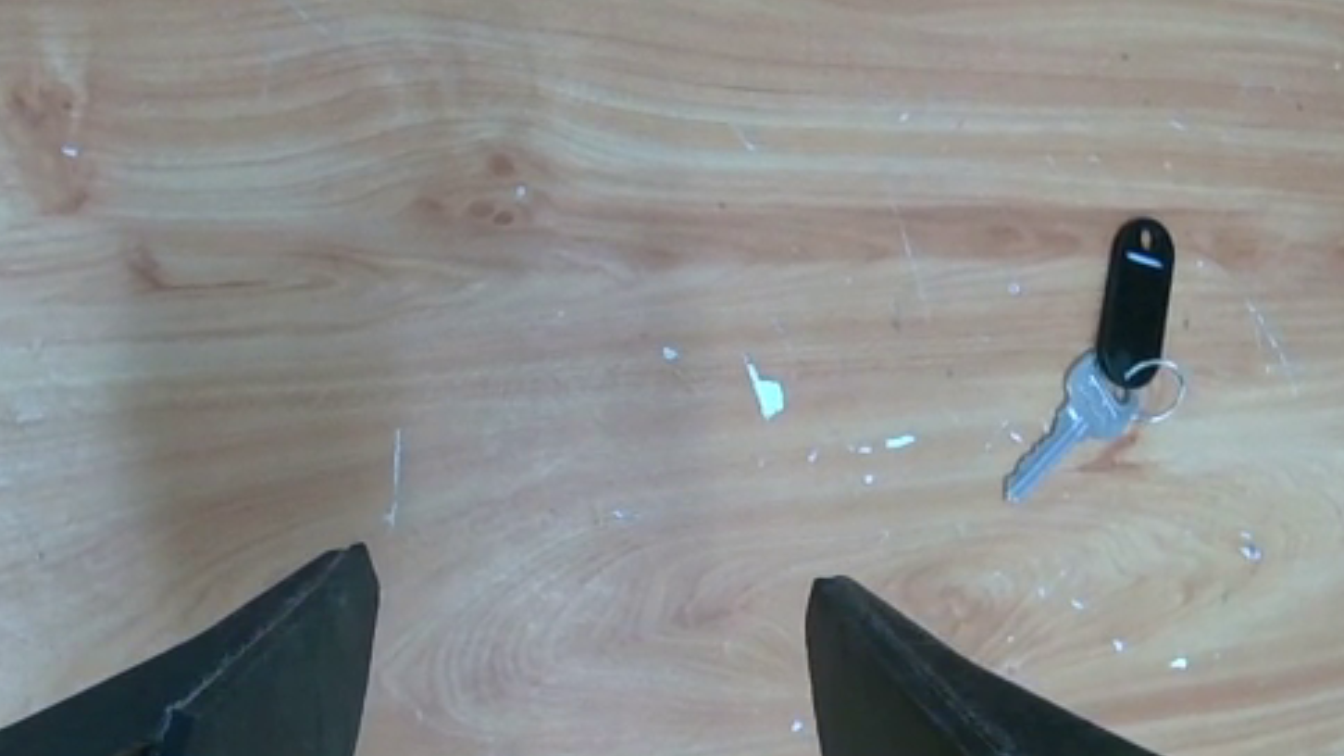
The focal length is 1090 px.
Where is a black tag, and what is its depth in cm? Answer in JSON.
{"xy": [1142, 259], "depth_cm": 30.5}
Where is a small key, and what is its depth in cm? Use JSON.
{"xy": [1101, 412], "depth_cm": 30.6}
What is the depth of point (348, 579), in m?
0.135
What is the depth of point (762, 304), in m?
0.267
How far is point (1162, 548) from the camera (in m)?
0.320
